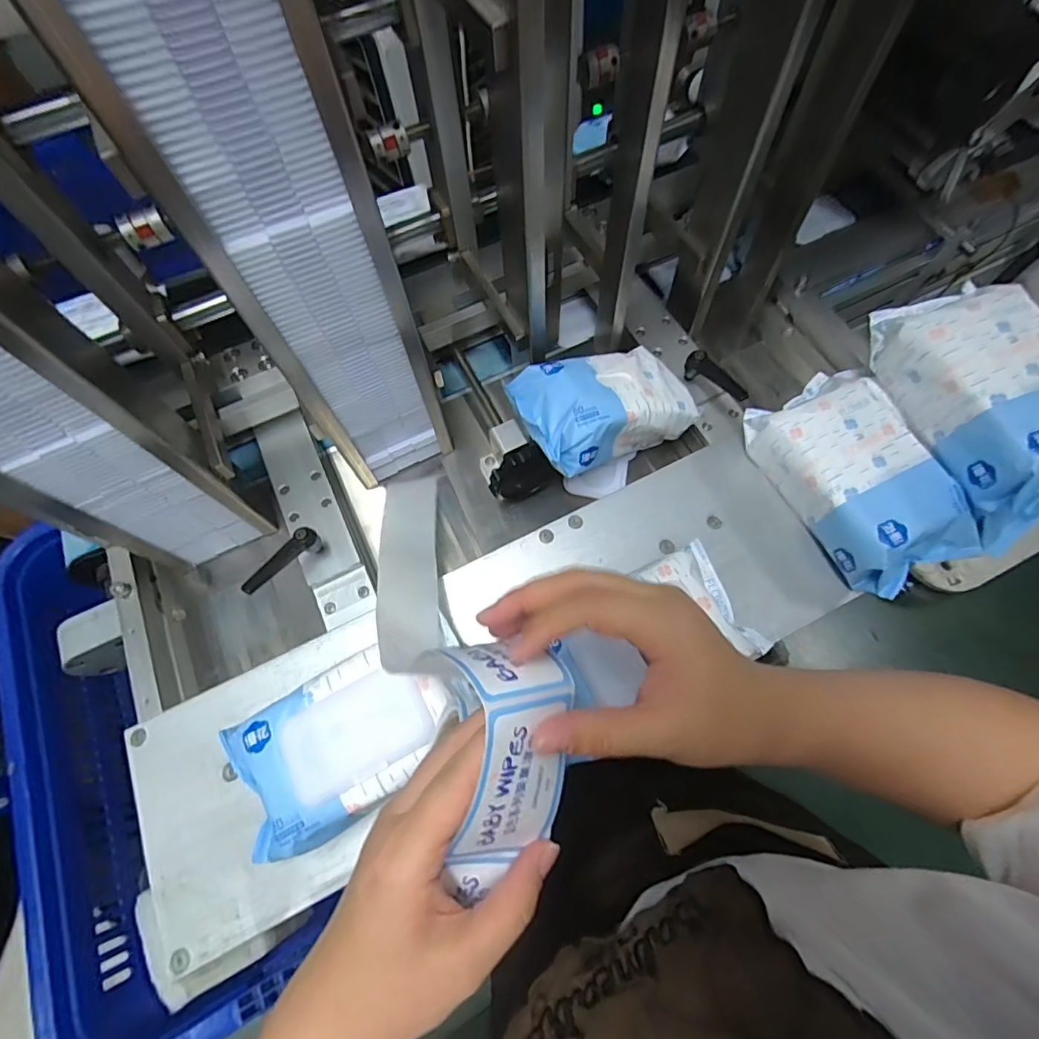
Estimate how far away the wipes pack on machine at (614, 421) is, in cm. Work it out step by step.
Opposite edges: (528, 433), (677, 377)
Physical span ≈ 15.0 cm
Span in pixels = √((677 − 528)² + (433 − 377)²) = 159 px
Focal length ≈ 510 px
Distance = focal length × physical span ÷ span in pixels = 510 × 15.0 ÷ 159 = 48.1 cm
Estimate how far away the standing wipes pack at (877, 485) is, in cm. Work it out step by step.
Opposite edges: (816, 375), (959, 559)
Physical span ≈ 19.9 cm
Span in pixels = √((959 − 816)² + (559 − 375)²) = 233 px
Distance = focal length × physical span ÷ span in pixels = 510 × 19.9 ÷ 233 = 43.6 cm
